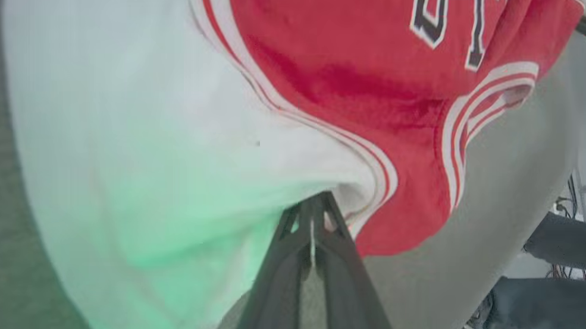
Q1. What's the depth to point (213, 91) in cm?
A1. 10.8cm from the camera.

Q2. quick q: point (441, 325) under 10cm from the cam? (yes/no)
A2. no

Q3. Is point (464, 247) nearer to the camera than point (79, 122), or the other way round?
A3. Point (79, 122) is nearer.

